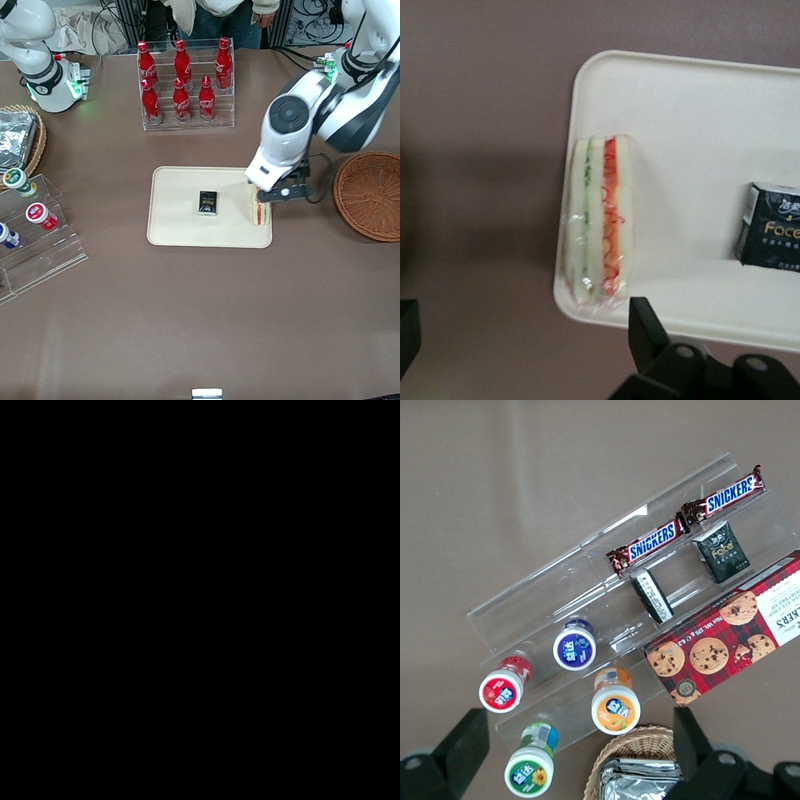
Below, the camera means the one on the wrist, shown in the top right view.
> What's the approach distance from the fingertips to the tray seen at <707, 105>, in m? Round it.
0.17 meters.
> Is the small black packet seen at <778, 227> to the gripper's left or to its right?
Hmm, right.
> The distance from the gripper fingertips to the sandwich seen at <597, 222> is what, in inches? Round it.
The gap is 6 inches.
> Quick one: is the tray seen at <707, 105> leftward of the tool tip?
nope
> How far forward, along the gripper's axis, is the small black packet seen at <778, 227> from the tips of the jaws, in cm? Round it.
Still 14 centimeters.
